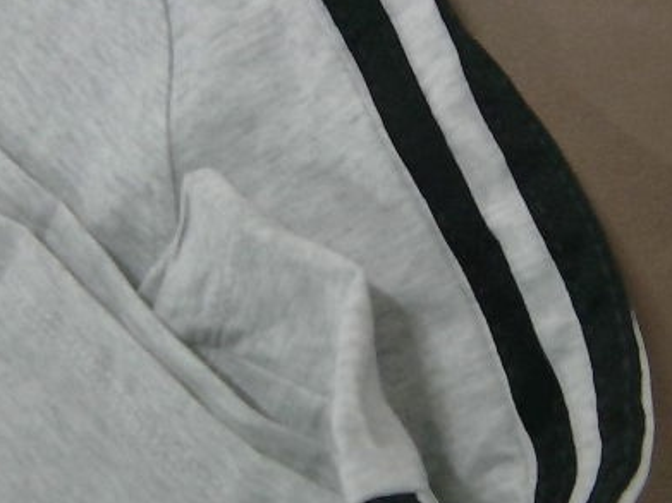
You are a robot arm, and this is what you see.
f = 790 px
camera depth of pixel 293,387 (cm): 18.6
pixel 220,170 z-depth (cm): 19.0
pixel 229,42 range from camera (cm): 18.6
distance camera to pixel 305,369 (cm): 18.4
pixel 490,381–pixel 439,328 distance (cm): 1.6
